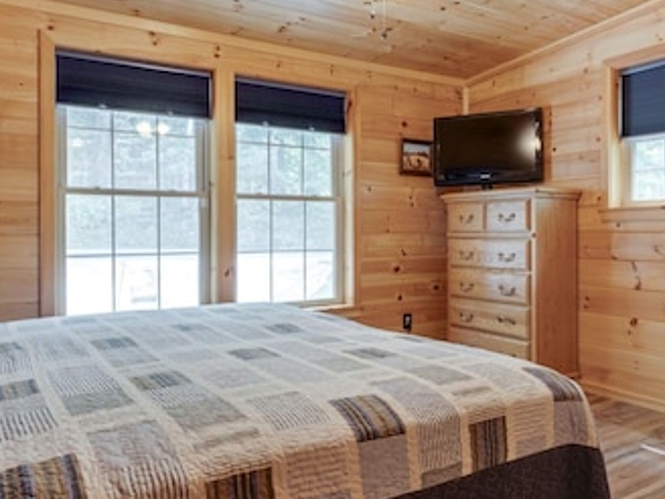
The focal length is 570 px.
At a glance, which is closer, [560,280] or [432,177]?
[560,280]

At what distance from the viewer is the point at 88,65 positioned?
10.9 ft

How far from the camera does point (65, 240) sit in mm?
3321

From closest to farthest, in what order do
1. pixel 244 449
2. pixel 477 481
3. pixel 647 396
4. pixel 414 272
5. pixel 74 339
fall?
pixel 244 449 → pixel 477 481 → pixel 74 339 → pixel 647 396 → pixel 414 272

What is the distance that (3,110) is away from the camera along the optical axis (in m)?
3.08

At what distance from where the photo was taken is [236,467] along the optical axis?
978mm

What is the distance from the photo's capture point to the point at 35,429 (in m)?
1.10

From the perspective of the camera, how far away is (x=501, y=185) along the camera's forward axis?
13.5ft

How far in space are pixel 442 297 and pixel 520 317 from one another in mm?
988

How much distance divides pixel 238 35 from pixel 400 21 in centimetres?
101

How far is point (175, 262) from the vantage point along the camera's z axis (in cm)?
360

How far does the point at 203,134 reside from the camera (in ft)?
12.0

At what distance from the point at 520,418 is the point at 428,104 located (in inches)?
137

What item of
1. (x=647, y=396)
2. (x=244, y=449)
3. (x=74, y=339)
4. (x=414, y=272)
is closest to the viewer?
(x=244, y=449)

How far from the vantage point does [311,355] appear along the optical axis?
5.47 ft

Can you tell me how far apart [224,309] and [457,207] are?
1.96 metres

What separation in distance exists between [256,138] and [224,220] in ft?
2.05

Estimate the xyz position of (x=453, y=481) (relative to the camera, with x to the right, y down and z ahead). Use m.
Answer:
(0.26, 0.50, 1.21)

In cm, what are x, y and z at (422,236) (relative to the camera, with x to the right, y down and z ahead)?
(71, -10, 440)

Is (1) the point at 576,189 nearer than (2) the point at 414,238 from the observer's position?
Yes

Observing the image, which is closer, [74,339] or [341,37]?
[74,339]

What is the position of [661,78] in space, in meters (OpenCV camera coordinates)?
(1.93, -1.00, 3.26)

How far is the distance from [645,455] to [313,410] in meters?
2.12
